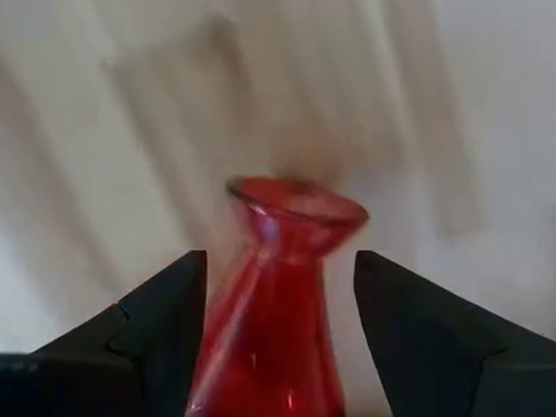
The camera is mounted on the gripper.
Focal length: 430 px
**Question:** Does the hand's line of travel pass the loose red vase at column 273, row 331 at a distance of 0.8 cm or less? Format: JSON
**Answer:** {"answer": false}

